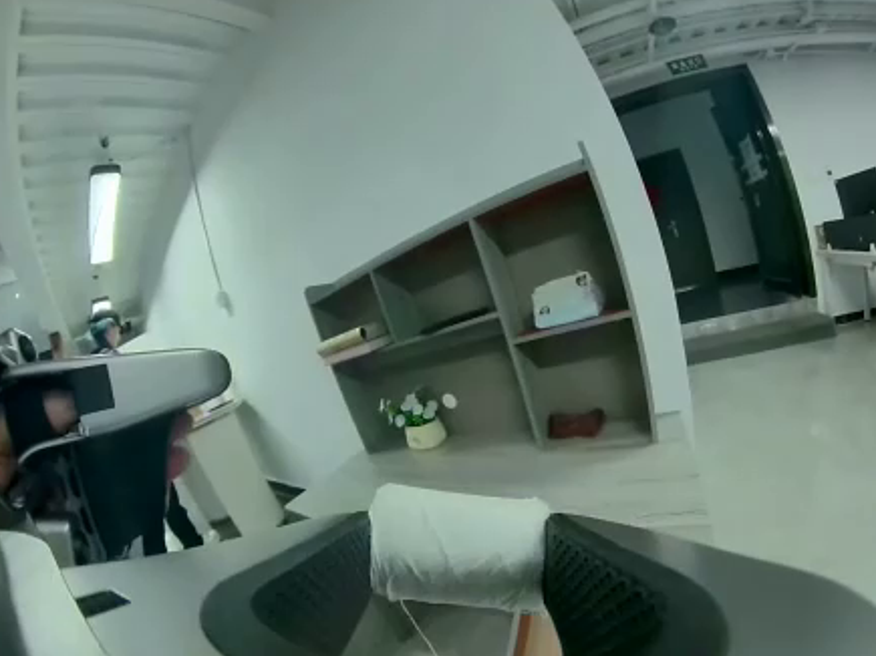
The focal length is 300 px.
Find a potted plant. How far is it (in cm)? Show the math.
Pixel: (417, 409)
Edges: (380, 411), (441, 422)
Apparent size = √((441 − 380)² + (422 − 411)²) = 62 px
Real size ≈ 18.5 cm
Distance from the camera = focal length × real size ÷ apparent size = 300 × 18.5 ÷ 62 = 89.5 cm
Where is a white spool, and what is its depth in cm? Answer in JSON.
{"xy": [440, 546], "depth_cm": 9.4}
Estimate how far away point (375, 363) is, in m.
0.981
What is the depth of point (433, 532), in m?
0.095
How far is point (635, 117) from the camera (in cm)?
263.4
